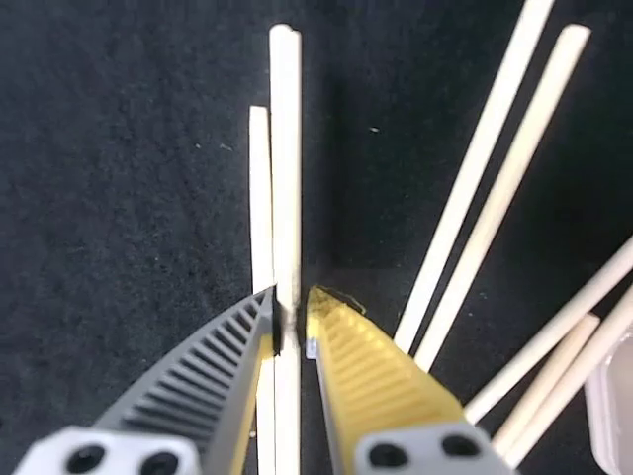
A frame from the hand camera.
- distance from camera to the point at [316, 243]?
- ~12.9cm.
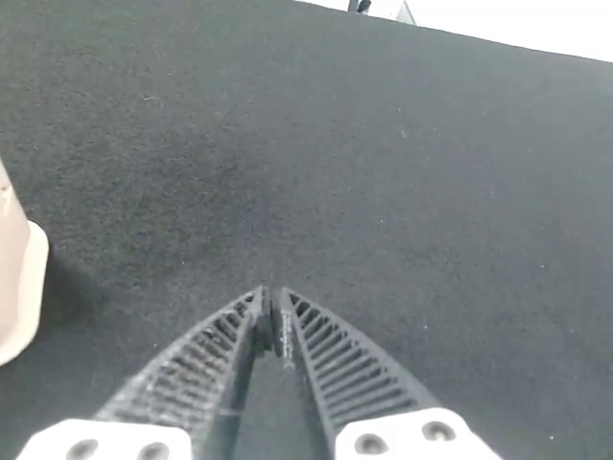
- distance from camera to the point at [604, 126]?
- ~39.3cm.
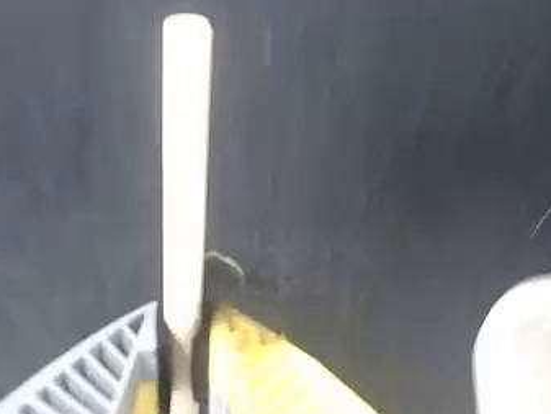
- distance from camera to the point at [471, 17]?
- ~23.0cm.
